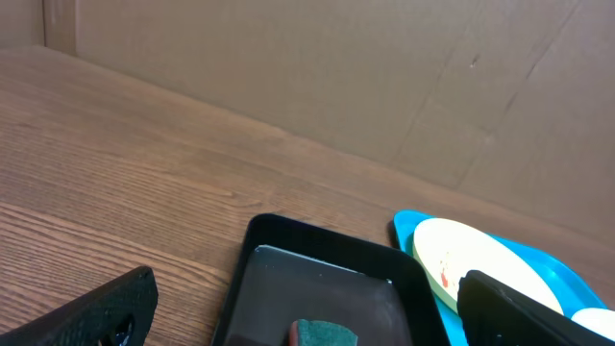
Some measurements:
* **the black tray at <327, 255> sideways correction:** Right 2.0 centimetres.
* **remaining stroke from the fingertips to the black tray at <327, 255>:** 19.4 centimetres.
